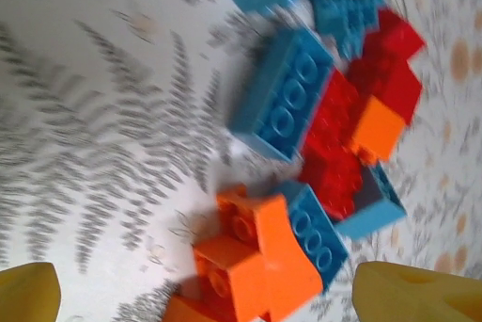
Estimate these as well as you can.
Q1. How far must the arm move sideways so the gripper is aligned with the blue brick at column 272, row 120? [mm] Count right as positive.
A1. 27

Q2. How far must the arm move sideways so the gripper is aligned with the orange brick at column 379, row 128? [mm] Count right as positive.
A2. 96

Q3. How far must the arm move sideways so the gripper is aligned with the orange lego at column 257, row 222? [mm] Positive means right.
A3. 19

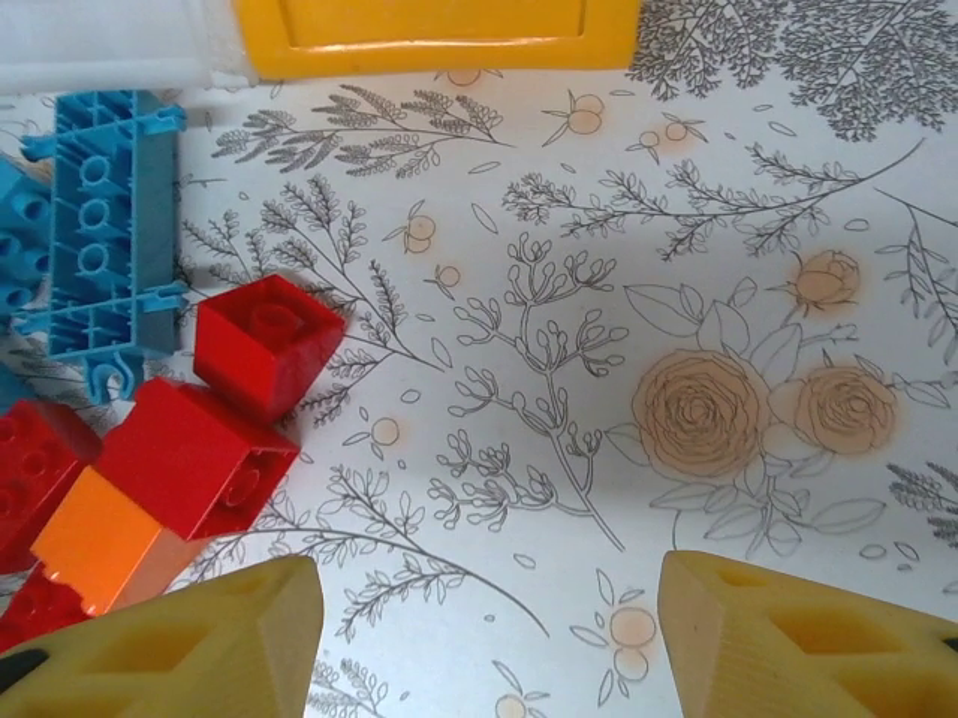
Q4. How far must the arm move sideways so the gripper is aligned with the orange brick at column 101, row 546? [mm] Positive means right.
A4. -108

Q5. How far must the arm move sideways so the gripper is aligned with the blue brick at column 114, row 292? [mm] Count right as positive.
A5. -122

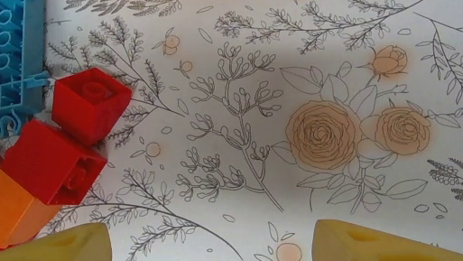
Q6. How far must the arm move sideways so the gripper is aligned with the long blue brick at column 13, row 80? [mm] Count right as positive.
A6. -119

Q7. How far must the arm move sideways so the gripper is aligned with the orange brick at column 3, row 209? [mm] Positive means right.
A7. -108

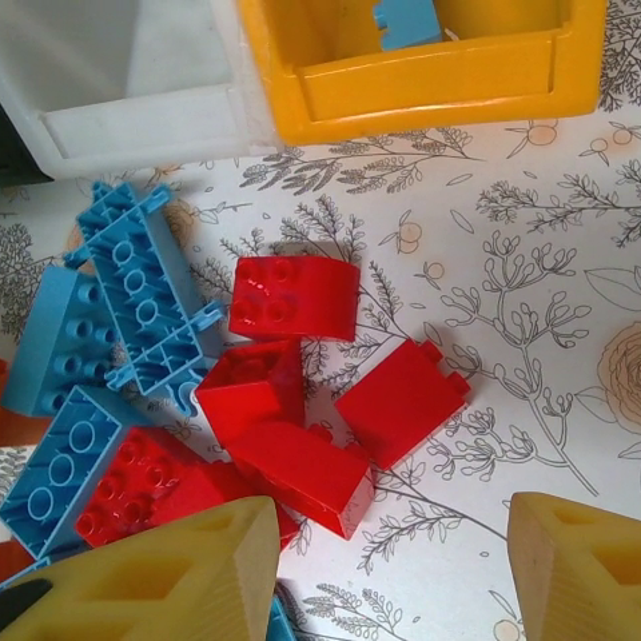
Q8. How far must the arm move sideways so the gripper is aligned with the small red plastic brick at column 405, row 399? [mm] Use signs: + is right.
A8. 6

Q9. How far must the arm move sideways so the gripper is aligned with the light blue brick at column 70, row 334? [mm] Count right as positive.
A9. -135

